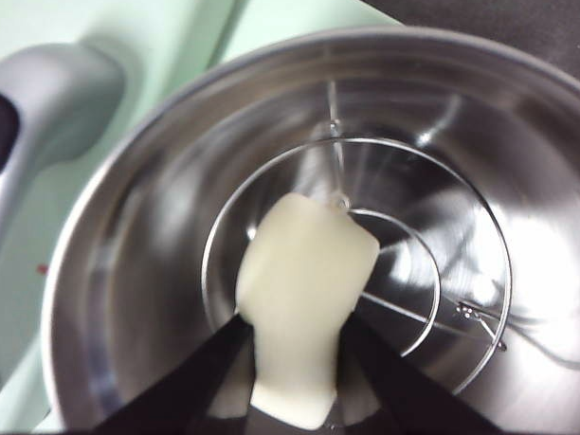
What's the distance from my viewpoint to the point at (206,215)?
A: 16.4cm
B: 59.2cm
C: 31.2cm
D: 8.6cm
A: 16.4cm
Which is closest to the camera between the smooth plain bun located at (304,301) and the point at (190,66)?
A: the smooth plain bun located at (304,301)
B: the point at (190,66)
A: the smooth plain bun located at (304,301)
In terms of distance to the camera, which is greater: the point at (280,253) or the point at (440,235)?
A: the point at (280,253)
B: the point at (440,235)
B: the point at (440,235)
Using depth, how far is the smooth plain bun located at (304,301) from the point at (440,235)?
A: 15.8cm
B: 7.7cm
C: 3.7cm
B: 7.7cm
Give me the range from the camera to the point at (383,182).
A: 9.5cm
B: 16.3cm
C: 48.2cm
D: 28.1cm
B: 16.3cm
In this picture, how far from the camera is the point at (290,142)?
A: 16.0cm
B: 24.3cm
A: 16.0cm
